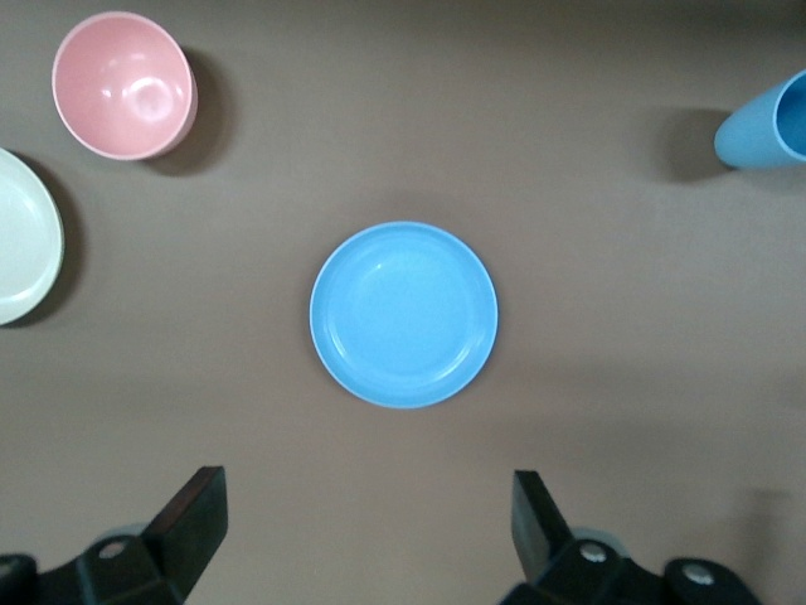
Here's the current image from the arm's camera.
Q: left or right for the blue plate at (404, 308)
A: I'm going with right.
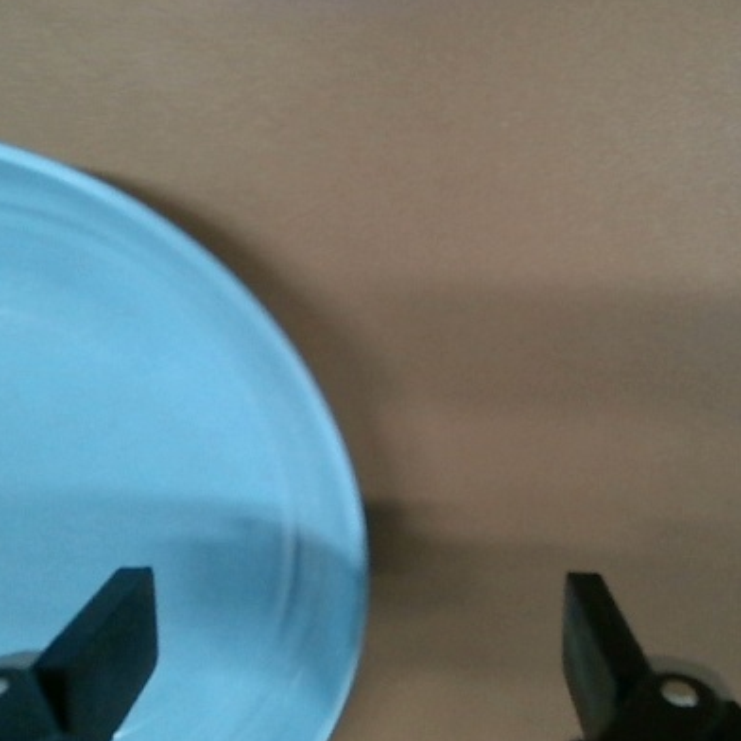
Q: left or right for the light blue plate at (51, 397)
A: I'm going with left.
